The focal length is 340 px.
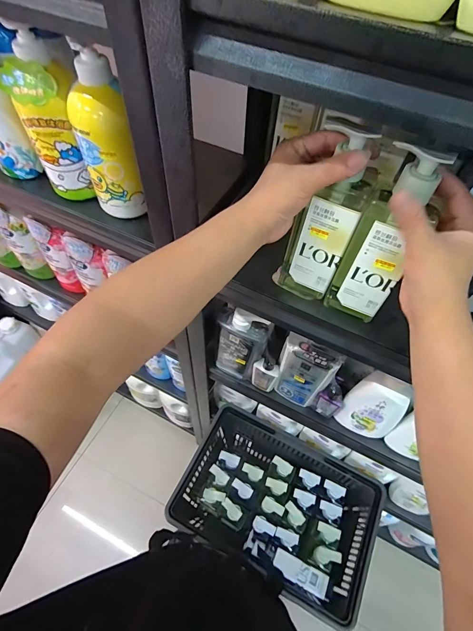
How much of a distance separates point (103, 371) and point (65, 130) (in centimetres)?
36.3

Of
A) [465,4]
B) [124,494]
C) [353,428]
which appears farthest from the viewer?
[124,494]

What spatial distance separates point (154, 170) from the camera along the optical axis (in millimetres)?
387

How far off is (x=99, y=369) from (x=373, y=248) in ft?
1.008

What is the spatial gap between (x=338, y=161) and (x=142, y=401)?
134.8 cm

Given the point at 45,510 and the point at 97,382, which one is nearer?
the point at 97,382

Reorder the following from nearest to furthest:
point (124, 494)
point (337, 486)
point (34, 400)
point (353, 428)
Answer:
point (34, 400), point (353, 428), point (337, 486), point (124, 494)

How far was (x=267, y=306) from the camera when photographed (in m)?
0.536

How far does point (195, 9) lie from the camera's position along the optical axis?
10.00 inches

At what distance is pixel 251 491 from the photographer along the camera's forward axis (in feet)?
2.886

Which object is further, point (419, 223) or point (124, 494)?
point (124, 494)

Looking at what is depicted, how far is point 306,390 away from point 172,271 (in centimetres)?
45.7

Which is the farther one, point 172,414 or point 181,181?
point 172,414

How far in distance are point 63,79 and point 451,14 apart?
1.461ft

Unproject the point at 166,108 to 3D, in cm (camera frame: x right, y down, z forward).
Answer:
(-6.5, -19.3, 31.5)

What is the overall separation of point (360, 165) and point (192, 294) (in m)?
0.201

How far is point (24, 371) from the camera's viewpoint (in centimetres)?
28.5

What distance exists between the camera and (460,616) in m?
0.262

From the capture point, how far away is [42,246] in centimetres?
75.3

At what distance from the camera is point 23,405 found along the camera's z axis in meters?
0.263

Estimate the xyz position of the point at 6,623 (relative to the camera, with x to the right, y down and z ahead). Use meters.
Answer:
(-0.172, 0.230, 0.253)

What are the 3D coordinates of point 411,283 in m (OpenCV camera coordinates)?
(0.178, -0.033, 0.344)

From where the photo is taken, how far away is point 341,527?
0.878 m
